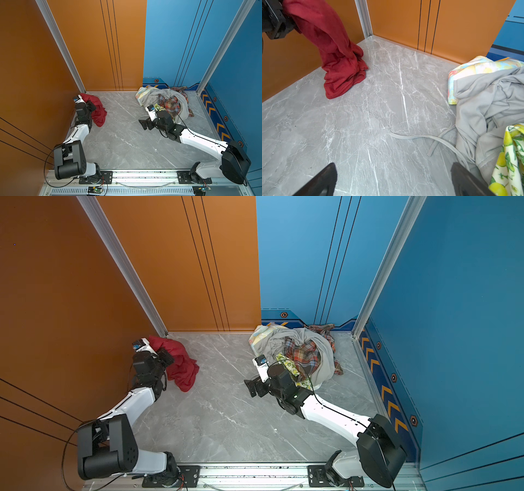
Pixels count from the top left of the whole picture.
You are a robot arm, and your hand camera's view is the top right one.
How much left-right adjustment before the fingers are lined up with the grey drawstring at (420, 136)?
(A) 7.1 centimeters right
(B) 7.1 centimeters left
A
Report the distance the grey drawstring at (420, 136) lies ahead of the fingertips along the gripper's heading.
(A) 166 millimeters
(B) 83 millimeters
A
